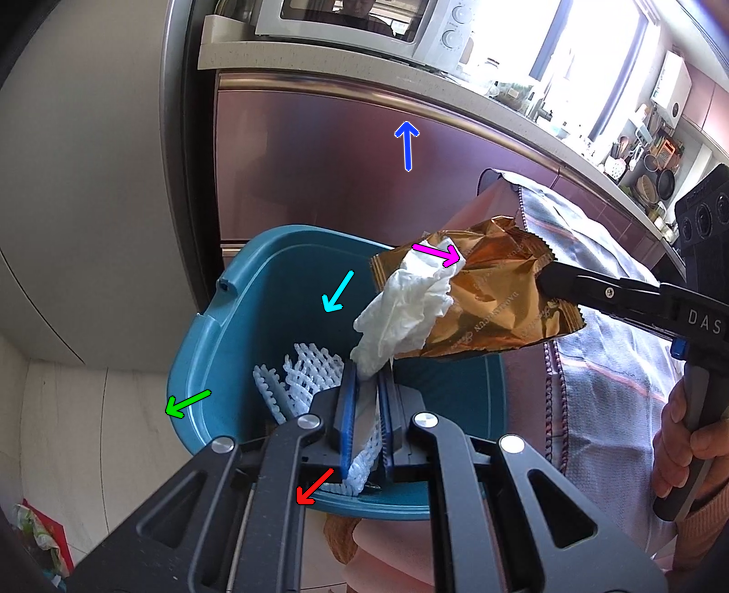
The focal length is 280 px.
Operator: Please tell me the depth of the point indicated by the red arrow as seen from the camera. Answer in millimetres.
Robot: 51 millimetres
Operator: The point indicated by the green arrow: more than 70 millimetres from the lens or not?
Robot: yes
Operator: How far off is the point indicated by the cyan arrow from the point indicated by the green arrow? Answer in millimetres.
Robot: 169 millimetres
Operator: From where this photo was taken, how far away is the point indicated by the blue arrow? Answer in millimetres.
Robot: 386 millimetres
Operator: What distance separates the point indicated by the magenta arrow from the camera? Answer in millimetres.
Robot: 123 millimetres
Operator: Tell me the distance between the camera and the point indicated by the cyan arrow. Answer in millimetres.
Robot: 255 millimetres
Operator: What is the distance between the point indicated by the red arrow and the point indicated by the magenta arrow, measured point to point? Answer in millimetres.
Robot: 112 millimetres
